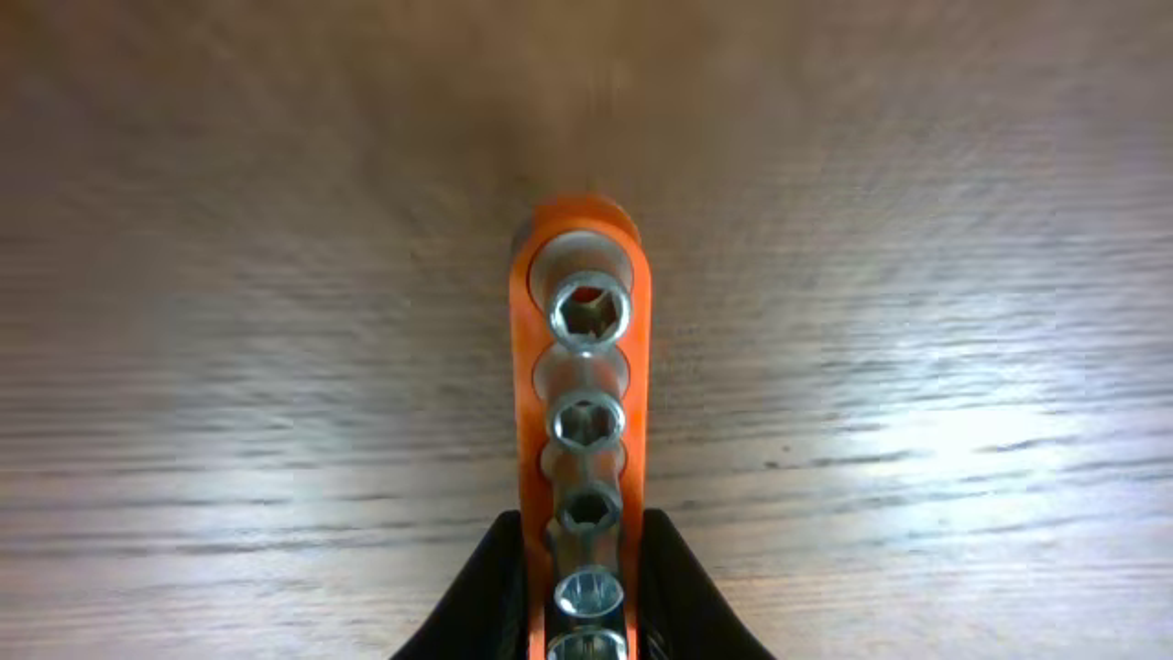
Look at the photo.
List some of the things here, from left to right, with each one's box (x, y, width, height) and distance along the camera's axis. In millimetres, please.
- silver metal socket: [530, 231, 104, 123]; 66 mm
- silver metal socket: [546, 390, 81, 65]; 71 mm
- silver metal socket: [554, 566, 71, 54]; 75 mm
- silver metal socket: [555, 482, 68, 55]; 74 mm

